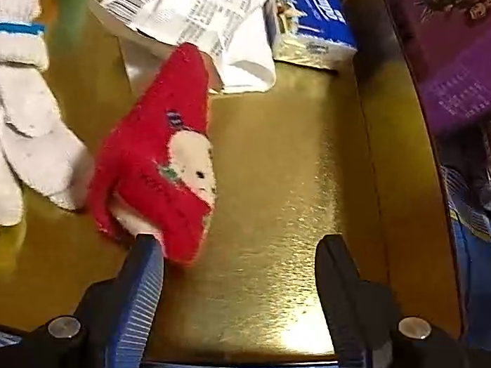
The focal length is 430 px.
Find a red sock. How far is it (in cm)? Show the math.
Pixel: (163, 159)
Opposite edges: (112, 131), (210, 164)
Size in the image = √((210 − 112)² + (164 − 131)²) = 103 px
True size ≈ 4.2 cm
Distance from the camera = focal length × true size / size in the image = 430 × 4.2 / 103 = 17.5 cm
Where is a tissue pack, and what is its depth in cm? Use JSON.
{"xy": [310, 22], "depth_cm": 26.3}
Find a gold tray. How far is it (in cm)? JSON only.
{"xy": [304, 201], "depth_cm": 21.7}
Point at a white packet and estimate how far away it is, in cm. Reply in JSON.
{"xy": [192, 5], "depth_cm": 22.1}
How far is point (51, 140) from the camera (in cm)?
18.6
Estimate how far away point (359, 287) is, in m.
0.090
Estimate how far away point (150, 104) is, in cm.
17.5
